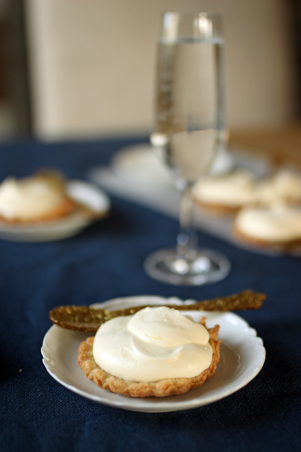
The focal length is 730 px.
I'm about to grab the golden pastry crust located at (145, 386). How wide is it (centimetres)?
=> 7.2 centimeters
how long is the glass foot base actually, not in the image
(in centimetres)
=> 7.5 centimeters
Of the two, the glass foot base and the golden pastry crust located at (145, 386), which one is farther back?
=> The glass foot base
